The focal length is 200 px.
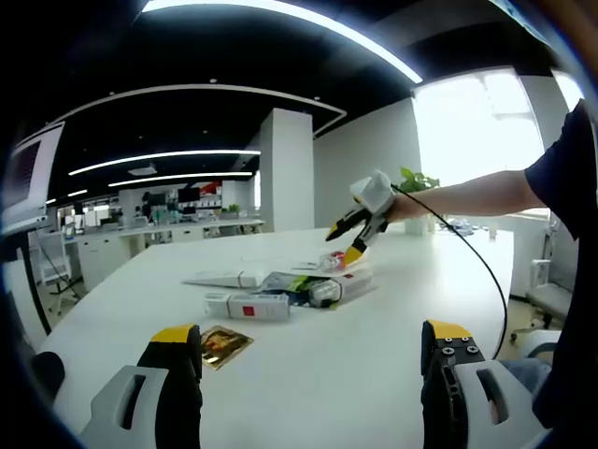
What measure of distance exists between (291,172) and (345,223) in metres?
2.67

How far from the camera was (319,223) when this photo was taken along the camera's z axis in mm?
4235

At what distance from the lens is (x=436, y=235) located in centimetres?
93.0

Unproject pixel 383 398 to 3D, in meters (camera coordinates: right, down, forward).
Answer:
(0.061, 0.130, 0.109)

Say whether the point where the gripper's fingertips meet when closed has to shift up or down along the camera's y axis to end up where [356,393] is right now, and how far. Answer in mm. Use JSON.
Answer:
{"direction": "down", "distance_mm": 78}

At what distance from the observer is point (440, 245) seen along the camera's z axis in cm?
66.4

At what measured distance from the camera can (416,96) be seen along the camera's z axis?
1879mm

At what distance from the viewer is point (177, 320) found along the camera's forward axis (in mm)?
217

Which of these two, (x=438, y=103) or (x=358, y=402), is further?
(x=438, y=103)

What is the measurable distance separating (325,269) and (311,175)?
284.7 centimetres

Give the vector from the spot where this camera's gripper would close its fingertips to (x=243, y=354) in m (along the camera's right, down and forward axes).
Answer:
(-0.064, 0.073, 0.048)

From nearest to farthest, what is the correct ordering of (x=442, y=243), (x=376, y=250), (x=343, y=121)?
1. (x=376, y=250)
2. (x=442, y=243)
3. (x=343, y=121)

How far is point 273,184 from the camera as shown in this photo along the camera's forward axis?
9.221ft

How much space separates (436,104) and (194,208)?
553.3 cm

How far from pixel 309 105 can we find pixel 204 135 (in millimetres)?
2346

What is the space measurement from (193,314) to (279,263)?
0.30 m

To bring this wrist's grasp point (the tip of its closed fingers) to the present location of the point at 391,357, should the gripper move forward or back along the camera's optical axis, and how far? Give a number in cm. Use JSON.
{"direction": "forward", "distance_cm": 3.3}

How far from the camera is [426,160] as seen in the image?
2005mm

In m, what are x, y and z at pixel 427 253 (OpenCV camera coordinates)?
(0.400, 0.058, 0.570)

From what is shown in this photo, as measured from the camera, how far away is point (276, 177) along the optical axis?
9.239ft

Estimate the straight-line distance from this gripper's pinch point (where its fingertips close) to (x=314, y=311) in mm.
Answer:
156

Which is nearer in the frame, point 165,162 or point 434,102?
point 434,102

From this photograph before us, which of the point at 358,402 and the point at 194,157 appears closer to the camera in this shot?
the point at 358,402

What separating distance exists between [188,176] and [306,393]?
640.6cm

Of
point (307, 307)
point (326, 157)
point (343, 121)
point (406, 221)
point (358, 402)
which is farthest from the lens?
point (326, 157)

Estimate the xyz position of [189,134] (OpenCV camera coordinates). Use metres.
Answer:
(-2.470, -2.117, 3.187)

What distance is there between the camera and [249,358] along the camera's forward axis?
16.7 centimetres
